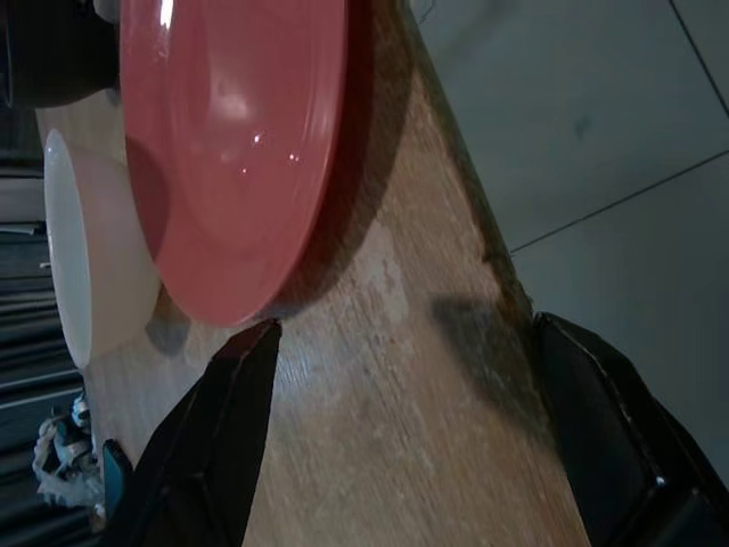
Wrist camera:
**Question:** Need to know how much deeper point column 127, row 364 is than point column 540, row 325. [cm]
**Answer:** 32.8 centimetres

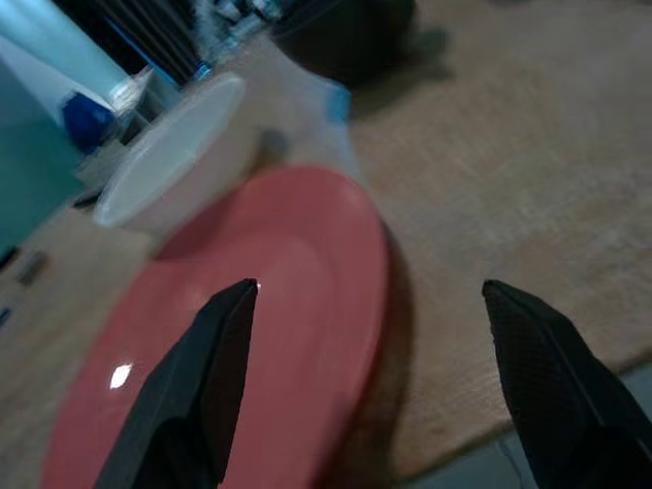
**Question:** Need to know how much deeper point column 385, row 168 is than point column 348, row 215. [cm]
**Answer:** 3.2 centimetres

